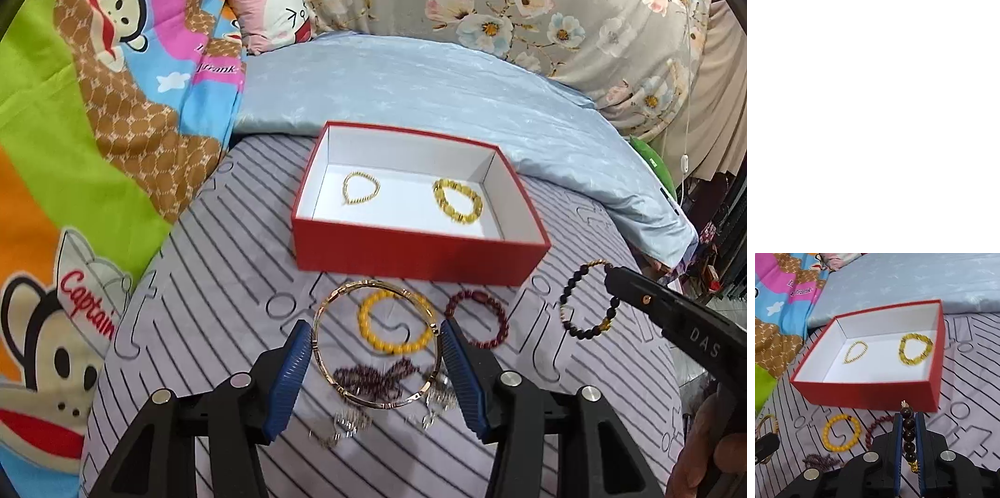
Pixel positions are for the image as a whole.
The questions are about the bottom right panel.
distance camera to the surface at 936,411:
9.4 inches
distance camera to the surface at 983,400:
8.8 inches
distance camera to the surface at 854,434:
10.5 inches
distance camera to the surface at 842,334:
16.9 inches
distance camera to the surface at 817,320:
20.2 inches
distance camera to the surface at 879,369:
13.1 inches
